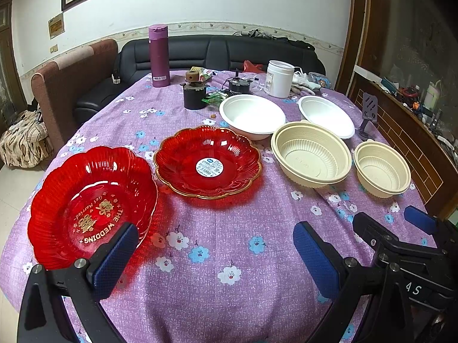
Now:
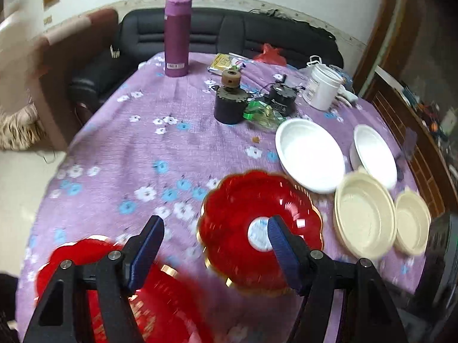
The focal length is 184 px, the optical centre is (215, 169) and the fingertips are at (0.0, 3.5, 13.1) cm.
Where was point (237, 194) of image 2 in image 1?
[187, 141]
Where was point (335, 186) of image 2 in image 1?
[273, 131]
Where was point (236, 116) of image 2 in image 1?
[199, 102]
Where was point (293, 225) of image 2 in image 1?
[234, 159]
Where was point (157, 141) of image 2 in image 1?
[140, 121]
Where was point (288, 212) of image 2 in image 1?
[231, 152]
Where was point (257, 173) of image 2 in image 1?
[204, 127]
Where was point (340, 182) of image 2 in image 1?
[277, 128]
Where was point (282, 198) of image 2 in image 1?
[226, 142]
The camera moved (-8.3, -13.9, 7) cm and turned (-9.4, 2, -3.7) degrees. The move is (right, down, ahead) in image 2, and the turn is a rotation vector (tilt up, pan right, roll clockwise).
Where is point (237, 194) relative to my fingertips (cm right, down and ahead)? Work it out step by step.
In image 1: (187, 141)
Lens distortion: small
Corrected for the turn = (187, 141) rotated by (9.4, -2, 3.7) degrees = (182, 107)
Shift in y = 107 − 194 = -87 px
Pixels from centre = 107 − 169 = -62 px
Depth = (focal length × move down − pixels from centre × move ahead) ÷ shift = (184 × (-13.9) − (-62) × 7) ÷ (-87) = (-2557.6 − (-434)) ÷ (-87) = -2123.6 ÷ (-87) = 24.4 cm
Right of the camera = (x − centre x) × depth ÷ focal length = (237 − 215) × 24.4 ÷ 184 = 2.9 cm
Down from the camera = (y − centre y) × depth ÷ focal length = (194 − 169) × 24.4 ÷ 184 = 3.3 cm
Offset = (right, down, depth) − fingertips = (2.9, 3.3, 24.4) − (0.0, 3.5, 13.1) = (2.9, -0.2, 11.3) cm
Is that point where the fingertips would close? no
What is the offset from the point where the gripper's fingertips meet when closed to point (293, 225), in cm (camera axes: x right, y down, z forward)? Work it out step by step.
In image 1: (234, 159)
Lens distortion: large, but it has little effect on this depth
Corrected for the turn = (234, 159) rotated by (9.4, -2, 3.7) degrees = (229, 129)
Shift in y = 129 − 225 = -96 px
Pixels from centre = 129 − 169 = -40 px
Depth = (focal length × move down − pixels from centre × move ahead) ÷ shift = (184 × (-13.9) − (-40) × 7) ÷ (-96) = (-2557.6 − (-280)) ÷ (-96) = -2277.6 ÷ (-96) = 23.7 cm
Right of the camera ≈ 11.2 cm
Down from the camera ≈ 8.0 cm
Offset = (right, down, depth) − fingertips = (11.2, 8.0, 23.7) − (0.0, 3.5, 13.1) = (11.2, 4.5, 10.6) cm
Is that point where the fingertips would close? no
